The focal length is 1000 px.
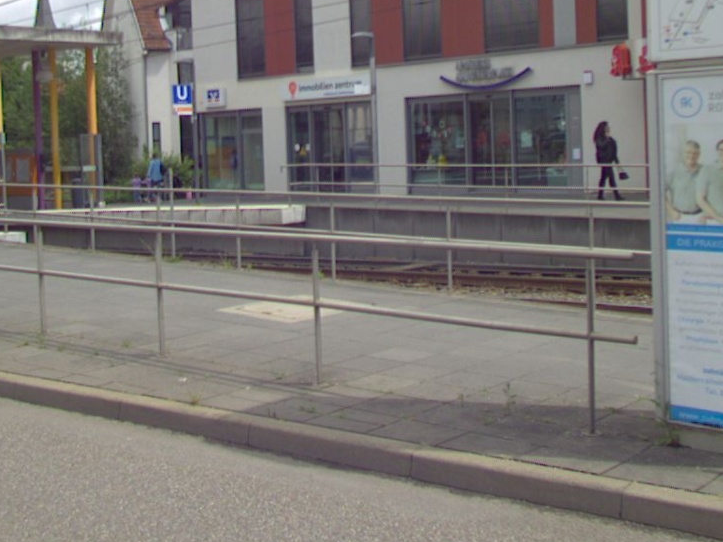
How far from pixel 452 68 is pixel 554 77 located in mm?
3023

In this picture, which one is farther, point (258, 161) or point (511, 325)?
point (258, 161)

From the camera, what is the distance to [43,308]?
9.60m

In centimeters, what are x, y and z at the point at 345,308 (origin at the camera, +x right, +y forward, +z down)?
(-16, 949, 33)

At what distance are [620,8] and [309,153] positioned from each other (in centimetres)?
1064

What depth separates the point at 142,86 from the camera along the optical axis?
49413 mm

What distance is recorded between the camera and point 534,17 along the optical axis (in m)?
25.7

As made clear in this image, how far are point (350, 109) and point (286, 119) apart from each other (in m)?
2.68

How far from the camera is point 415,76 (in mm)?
28135

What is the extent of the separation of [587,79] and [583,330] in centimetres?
1773

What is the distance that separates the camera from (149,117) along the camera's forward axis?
163 ft

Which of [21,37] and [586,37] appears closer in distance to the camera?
[586,37]

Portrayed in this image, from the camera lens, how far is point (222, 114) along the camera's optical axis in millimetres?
33223

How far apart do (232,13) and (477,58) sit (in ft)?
31.6

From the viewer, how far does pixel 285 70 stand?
3116cm

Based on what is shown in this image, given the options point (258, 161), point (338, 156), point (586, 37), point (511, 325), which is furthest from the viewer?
point (258, 161)

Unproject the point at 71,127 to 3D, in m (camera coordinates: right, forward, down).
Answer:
(-15.85, 52.76, -7.56)

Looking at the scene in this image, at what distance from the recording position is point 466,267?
17.9 m

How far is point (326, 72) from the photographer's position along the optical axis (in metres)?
30.2

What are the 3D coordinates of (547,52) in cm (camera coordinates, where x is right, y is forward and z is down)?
(467, 2556, -541)

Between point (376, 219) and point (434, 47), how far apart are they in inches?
340

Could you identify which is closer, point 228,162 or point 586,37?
point 586,37

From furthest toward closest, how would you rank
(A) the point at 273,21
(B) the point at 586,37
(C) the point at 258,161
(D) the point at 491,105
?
(C) the point at 258,161 → (A) the point at 273,21 → (D) the point at 491,105 → (B) the point at 586,37
